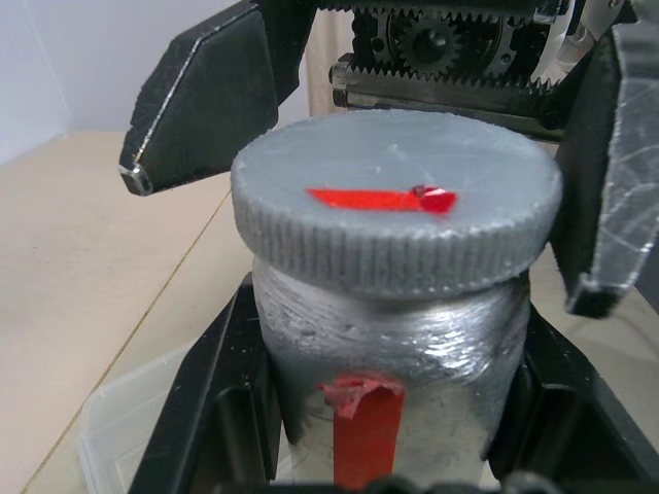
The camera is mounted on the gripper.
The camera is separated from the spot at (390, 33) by 10 centimeters.
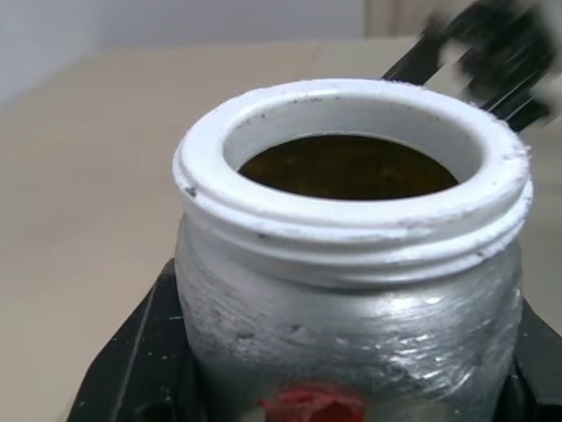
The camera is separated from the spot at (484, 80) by 26 centimeters.
